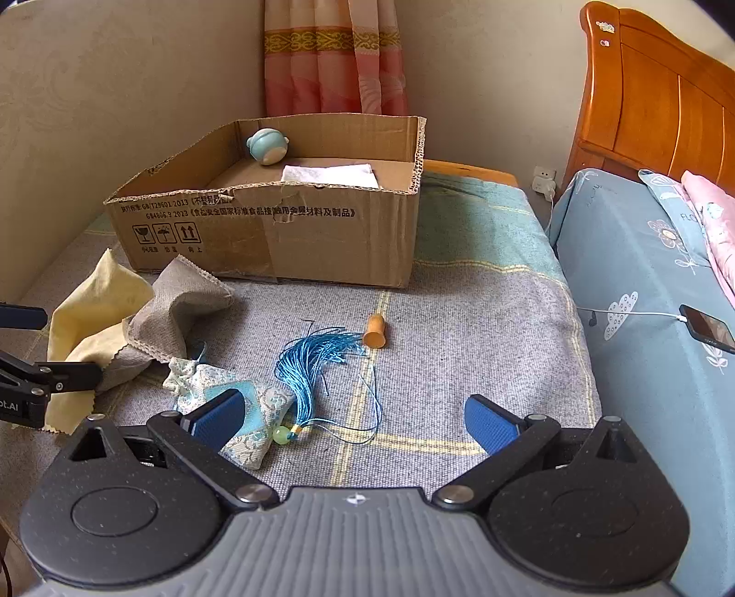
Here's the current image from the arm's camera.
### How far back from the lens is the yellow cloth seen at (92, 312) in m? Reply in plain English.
0.195 m or so.

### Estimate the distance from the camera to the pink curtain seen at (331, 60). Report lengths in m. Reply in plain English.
It's about 0.648 m away.

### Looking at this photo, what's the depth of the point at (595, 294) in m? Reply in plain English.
0.674 m or so.

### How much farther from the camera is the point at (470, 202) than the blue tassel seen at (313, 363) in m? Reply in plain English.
Estimated 0.140 m.

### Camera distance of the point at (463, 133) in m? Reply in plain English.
1.046 m or so.

